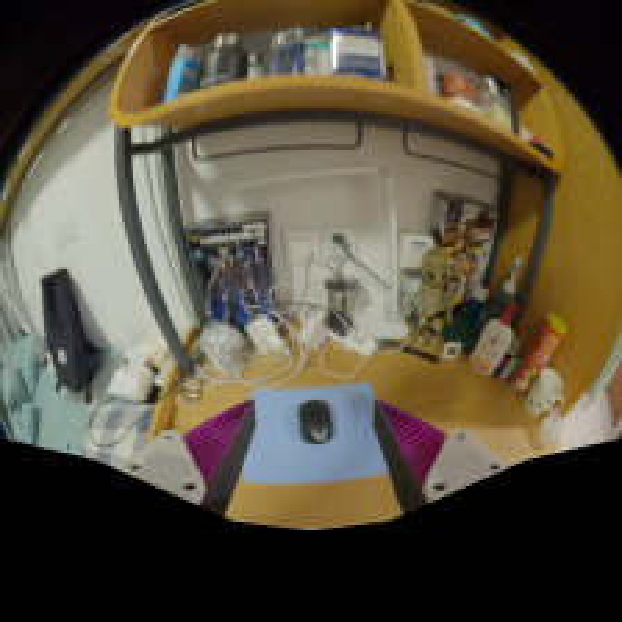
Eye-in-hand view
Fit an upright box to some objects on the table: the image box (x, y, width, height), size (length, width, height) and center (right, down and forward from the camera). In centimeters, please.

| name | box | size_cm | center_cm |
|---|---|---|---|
| white power adapter | [300, 308, 30, 42] | [7.3, 3.8, 10.0] | [0.4, 5.3, 57.3] |
| white power adapter | [244, 317, 45, 41] | [10.9, 5.7, 6.3] | [-10.7, 7.5, 58.1] |

